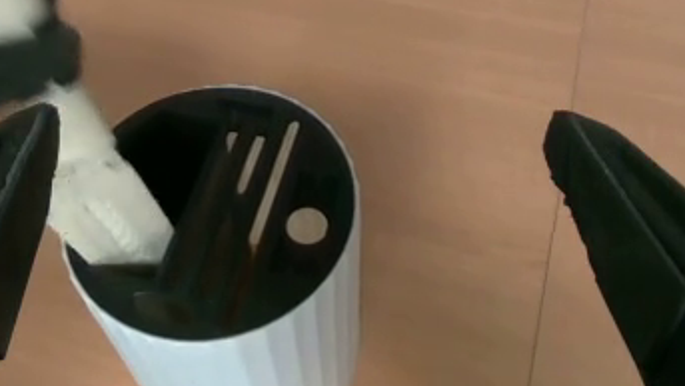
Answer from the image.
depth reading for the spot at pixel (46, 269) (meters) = 0.524
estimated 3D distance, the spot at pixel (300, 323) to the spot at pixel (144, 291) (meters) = 0.077
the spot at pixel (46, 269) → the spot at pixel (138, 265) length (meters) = 0.258
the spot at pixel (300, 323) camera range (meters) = 0.322
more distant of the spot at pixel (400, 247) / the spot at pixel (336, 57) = spot at pixel (336, 57)
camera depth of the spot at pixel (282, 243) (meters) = 0.323
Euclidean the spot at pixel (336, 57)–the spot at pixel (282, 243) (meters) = 0.387
